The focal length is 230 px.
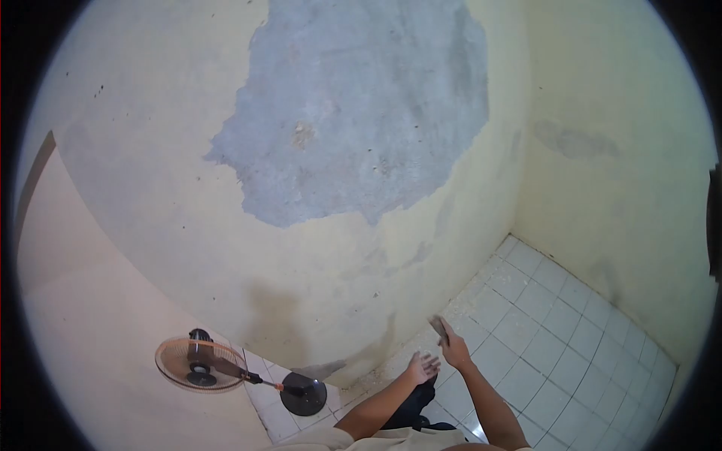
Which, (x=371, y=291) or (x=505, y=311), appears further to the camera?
(x=505, y=311)

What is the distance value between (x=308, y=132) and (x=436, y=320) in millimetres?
638

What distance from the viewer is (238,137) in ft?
1.217

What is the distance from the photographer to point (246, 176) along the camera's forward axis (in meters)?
0.418

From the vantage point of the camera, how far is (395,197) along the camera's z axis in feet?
2.349

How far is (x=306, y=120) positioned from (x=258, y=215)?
232 millimetres

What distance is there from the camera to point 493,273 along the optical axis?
166.0 cm

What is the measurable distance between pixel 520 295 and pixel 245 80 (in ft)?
6.413

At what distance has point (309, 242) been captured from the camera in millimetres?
588

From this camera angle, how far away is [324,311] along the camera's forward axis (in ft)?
2.478

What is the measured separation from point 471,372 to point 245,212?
0.674 m

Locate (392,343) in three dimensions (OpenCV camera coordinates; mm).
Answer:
(147, 745, 1301)

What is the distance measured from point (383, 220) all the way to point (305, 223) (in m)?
0.265

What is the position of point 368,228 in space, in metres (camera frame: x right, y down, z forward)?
(-0.002, 0.015, 0.705)

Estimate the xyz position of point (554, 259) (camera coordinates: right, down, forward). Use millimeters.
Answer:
(1531, 294, 1447)

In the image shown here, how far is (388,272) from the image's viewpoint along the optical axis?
2.904 feet

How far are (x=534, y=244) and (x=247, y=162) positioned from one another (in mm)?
2092

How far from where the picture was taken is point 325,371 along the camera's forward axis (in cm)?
94.7

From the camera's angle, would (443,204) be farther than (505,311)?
No

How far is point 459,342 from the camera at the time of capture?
567mm

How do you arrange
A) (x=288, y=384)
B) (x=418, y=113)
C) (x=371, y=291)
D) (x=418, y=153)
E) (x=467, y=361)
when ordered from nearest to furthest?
1. (x=467, y=361)
2. (x=418, y=113)
3. (x=418, y=153)
4. (x=371, y=291)
5. (x=288, y=384)

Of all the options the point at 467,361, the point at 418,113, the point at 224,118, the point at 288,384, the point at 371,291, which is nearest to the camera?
the point at 224,118

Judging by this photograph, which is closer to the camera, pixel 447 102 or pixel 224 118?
pixel 224 118
